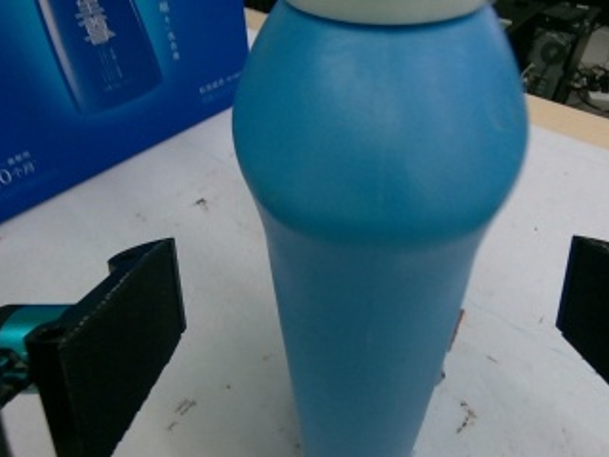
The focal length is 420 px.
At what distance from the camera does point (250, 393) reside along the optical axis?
198 millimetres

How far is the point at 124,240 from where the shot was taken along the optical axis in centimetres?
27.4

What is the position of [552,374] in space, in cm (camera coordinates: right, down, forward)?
(12.1, 7.1, 19.5)

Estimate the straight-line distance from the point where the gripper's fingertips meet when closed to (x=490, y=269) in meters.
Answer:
0.163

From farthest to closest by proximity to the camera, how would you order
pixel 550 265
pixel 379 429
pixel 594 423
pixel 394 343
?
1. pixel 550 265
2. pixel 594 423
3. pixel 379 429
4. pixel 394 343

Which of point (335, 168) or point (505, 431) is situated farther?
point (505, 431)

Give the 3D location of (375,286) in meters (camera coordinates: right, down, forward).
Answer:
(0.012, 0.009, 0.067)

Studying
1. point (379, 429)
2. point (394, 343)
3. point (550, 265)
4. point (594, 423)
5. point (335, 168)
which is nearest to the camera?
point (335, 168)

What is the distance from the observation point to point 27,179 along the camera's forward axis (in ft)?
0.944

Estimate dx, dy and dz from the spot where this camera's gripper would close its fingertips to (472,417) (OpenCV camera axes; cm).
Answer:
(6.2, 8.0, 7.1)

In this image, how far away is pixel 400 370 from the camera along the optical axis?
88 mm

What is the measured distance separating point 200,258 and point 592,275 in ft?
0.710

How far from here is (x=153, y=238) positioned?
10.80 inches

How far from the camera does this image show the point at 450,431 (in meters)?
0.180

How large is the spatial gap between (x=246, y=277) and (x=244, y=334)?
3.9 cm

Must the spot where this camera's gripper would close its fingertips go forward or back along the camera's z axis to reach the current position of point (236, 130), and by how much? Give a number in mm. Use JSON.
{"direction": "back", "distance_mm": 42}

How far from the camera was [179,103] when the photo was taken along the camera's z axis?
34.6 cm

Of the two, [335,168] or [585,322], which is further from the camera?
[585,322]

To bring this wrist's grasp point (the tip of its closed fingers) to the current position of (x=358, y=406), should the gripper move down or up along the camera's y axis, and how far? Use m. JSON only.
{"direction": "down", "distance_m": 0.037}

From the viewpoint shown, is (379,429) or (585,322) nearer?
(585,322)

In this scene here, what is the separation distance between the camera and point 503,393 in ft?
0.624

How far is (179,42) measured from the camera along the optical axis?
319 millimetres

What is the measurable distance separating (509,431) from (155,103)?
0.318m

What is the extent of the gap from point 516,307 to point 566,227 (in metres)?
0.081

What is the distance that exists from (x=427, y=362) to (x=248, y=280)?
165 millimetres

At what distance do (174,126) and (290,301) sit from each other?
0.307 m

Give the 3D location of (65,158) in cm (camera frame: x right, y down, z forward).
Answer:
(-16.9, -4.9, 30.0)
